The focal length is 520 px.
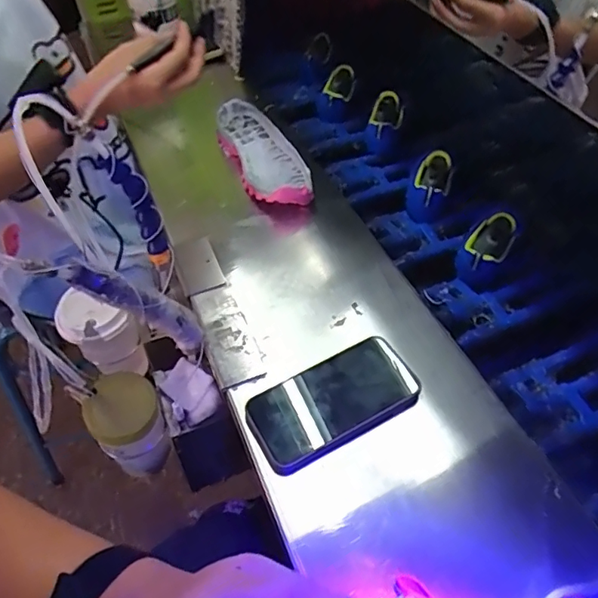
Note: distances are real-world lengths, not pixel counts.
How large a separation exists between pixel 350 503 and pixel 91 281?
0.32 metres

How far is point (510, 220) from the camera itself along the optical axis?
0.64 meters

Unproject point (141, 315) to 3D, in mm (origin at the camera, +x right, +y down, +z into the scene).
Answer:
(-150, 16, 493)

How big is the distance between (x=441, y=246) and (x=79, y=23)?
104.3 centimetres

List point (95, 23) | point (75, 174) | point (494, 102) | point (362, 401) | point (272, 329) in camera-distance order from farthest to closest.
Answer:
point (95, 23) → point (494, 102) → point (75, 174) → point (272, 329) → point (362, 401)

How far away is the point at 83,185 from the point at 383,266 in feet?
1.62

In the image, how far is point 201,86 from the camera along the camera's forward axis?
105.0 cm

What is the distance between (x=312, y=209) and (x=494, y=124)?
410 mm

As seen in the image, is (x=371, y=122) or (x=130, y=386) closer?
(x=130, y=386)

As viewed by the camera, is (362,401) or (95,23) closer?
(362,401)

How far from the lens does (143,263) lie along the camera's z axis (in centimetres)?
84.1

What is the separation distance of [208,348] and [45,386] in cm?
20.1

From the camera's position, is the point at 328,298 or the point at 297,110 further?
the point at 297,110

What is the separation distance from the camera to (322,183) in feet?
2.39

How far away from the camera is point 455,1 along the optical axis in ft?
2.58

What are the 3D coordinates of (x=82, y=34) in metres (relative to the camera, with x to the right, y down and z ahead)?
(-0.536, -0.656, 1.278)

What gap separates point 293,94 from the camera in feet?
3.30

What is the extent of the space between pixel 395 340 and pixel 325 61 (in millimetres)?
686

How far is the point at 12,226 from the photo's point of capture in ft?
2.46

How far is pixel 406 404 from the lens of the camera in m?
0.51

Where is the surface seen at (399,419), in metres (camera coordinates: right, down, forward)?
(0.102, 0.122, 0.524)

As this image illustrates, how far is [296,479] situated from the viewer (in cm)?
51.0

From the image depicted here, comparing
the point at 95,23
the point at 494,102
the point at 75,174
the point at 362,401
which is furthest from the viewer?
the point at 95,23
